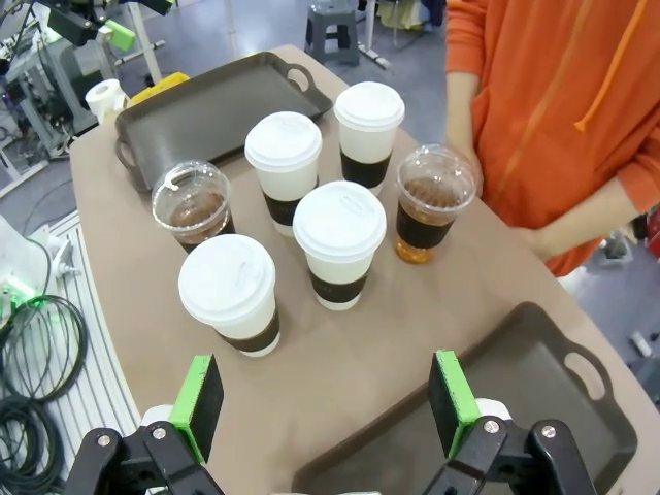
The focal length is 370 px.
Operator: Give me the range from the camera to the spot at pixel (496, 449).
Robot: 3.1 in
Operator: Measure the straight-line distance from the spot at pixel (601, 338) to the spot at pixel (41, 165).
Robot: 109.1 in
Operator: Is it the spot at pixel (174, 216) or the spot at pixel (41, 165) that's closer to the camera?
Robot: the spot at pixel (174, 216)
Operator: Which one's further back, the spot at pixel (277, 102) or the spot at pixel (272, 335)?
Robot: the spot at pixel (277, 102)
